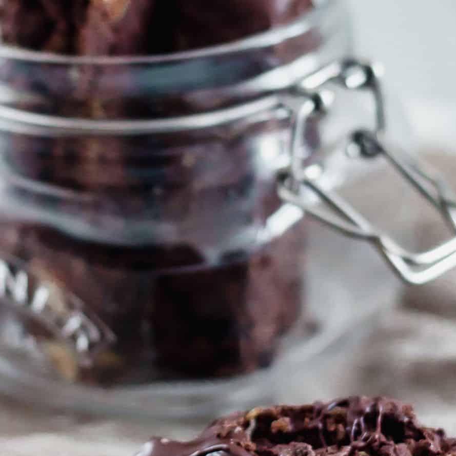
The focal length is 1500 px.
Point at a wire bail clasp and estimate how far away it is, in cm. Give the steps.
Location: (398, 159)
Edge pixels: (298, 91), (452, 266)
Apparent size = √((452 − 298)² + (266 − 91)²) = 233 px
Actual size ≈ 4.9 cm
Distance from the camera = focal length × actual size ÷ apparent size = 1500 × 4.9 ÷ 233 = 31.5 cm
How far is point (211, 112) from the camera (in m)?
0.306
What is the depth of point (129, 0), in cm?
29.7
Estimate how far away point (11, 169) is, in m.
0.317
